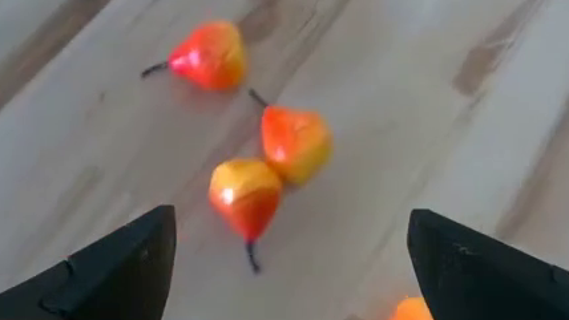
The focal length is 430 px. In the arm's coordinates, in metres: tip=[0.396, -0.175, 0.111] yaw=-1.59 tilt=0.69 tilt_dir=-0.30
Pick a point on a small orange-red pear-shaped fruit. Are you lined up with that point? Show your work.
Small orange-red pear-shaped fruit: pixel (209, 59)
Going straight down, the gripper lands at: (231, 258)
Gap right in the picture: about -0.016 m
Gap up in the picture: about 0.082 m
Picture right, in the arm's axes = (cos(yaw), sin(yaw)) = (cos(-1.59), sin(-1.59)) = (-0.019, -1.000)
Picture up, in the arm's axes = (-sin(yaw), cos(yaw)) = (1.000, -0.019)
Move = gap right * picture right + gap up * picture up = -0.016 * (-0.019, -1.000) + 0.082 * (1.000, -0.019) = (0.082, 0.014) m
Target = tip + move = (0.396, -0.175) + (0.082, 0.014) = (0.478, -0.161) m
Distance to move = sqrt(0.082^2 + 0.014^2) = 0.083 m
Lined up (within 0.02 m)? 0.083 >= 0.02, so no
